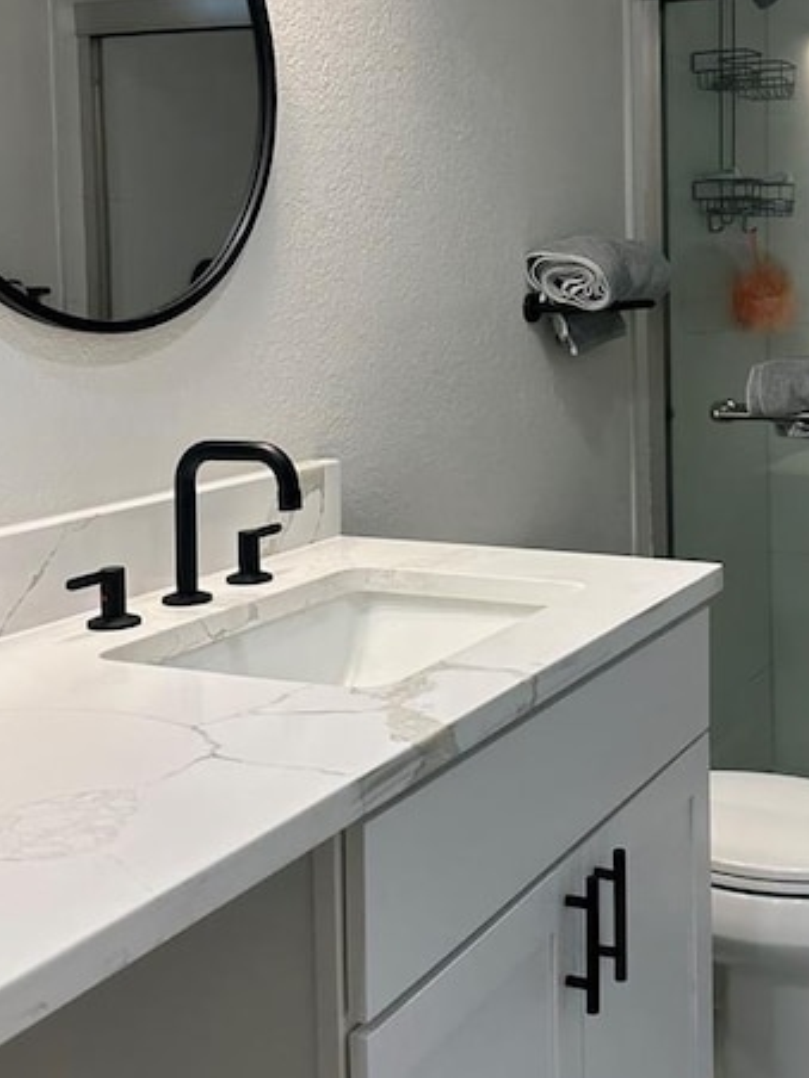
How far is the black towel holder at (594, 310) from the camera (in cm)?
258.8
